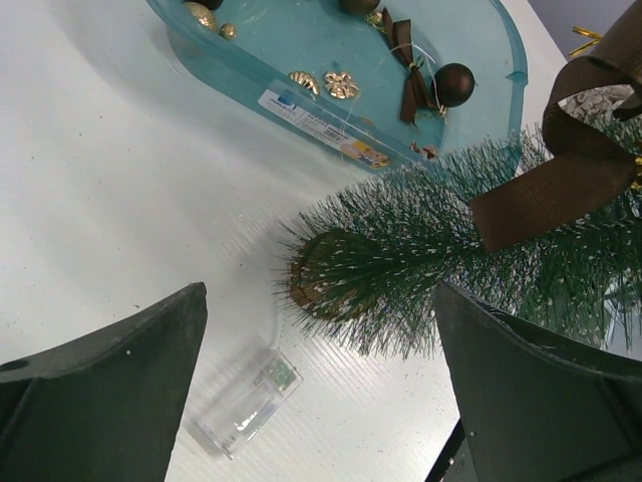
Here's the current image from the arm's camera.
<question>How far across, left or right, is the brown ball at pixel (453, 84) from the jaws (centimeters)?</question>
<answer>right 14.6 cm</answer>
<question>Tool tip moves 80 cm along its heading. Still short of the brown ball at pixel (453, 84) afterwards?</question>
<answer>no</answer>
